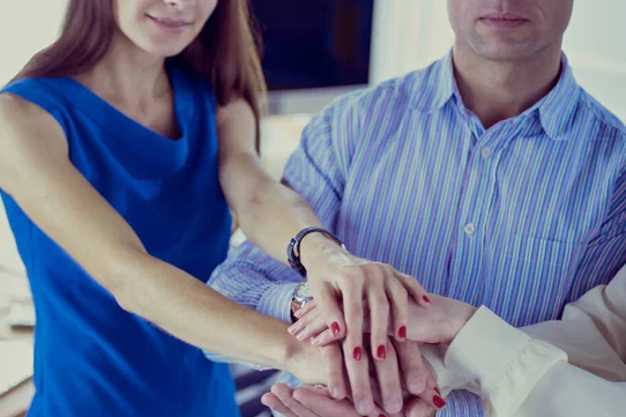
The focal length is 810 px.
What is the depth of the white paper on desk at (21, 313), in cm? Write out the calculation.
Edge pixels: (7, 316), (35, 316)
True size ≈ 6.0 cm
Apparent size = 35 - 7 = 28 px
Distance from the camera = focal length · true size / apparent size = 810 · 6.0 / 28 = 173.6 cm
